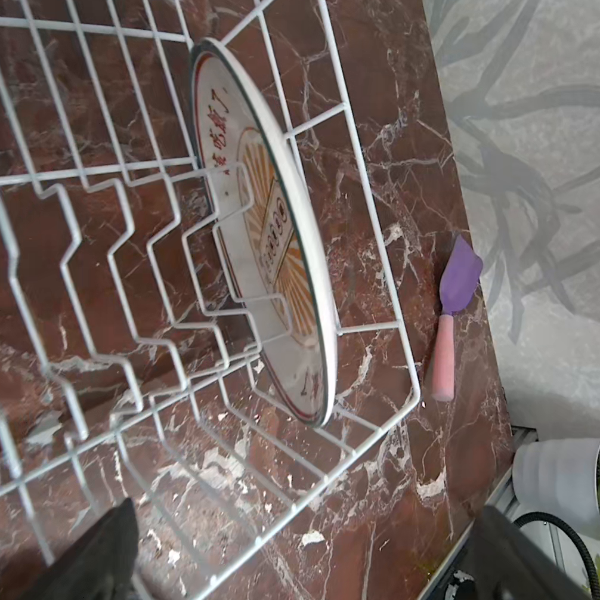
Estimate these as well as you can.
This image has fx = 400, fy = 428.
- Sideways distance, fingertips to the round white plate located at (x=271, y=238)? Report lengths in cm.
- left 1.7 cm
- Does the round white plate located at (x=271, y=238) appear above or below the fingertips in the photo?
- above
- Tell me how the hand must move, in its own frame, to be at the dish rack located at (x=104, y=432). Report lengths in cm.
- left 12.8 cm / down 10.2 cm / forward 13.9 cm
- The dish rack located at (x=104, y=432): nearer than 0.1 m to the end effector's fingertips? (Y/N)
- N
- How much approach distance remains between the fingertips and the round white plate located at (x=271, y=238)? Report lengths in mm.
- ~175 mm
